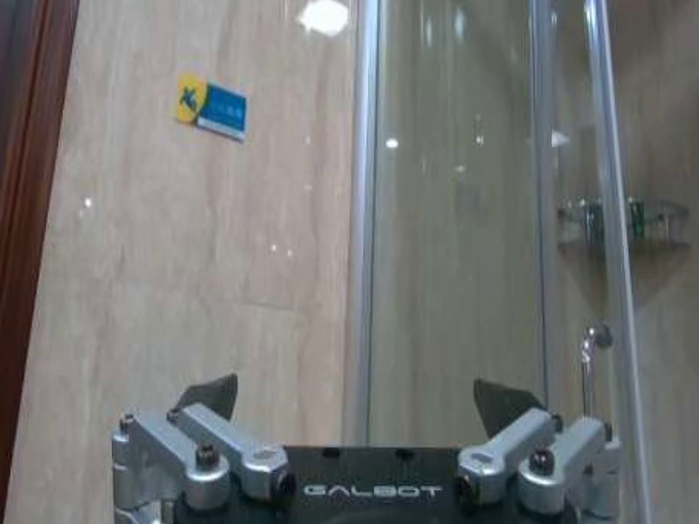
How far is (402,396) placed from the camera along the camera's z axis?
0.880m

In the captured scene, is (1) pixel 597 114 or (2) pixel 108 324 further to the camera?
(2) pixel 108 324

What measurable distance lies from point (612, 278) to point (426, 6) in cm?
65.4

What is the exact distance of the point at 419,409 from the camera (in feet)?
2.951

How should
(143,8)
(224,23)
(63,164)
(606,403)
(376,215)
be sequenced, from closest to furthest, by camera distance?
(606,403) < (63,164) < (143,8) < (224,23) < (376,215)

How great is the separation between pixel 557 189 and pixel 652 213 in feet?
2.668

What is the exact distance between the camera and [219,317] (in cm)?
77.6

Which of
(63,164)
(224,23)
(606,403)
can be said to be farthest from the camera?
(224,23)

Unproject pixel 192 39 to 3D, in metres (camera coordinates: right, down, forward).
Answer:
(-0.260, -0.278, 0.802)

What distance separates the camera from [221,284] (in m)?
0.783

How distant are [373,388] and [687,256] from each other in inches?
34.37

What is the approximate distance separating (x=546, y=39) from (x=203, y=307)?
571mm

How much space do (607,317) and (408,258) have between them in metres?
0.392

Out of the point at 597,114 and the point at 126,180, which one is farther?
the point at 126,180

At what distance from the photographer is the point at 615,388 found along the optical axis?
0.568m

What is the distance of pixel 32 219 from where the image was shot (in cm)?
63.7

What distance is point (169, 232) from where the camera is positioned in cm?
74.8

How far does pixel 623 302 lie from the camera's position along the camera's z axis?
57.2 centimetres

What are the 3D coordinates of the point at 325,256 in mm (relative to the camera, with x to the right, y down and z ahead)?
(-42, -9, 893)

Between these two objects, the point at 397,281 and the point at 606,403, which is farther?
the point at 397,281

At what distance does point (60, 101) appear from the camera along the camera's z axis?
66.9 cm

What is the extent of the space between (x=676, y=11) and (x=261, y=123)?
1.133 m

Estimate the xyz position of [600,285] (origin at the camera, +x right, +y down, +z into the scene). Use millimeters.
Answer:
(295, 20, 596)
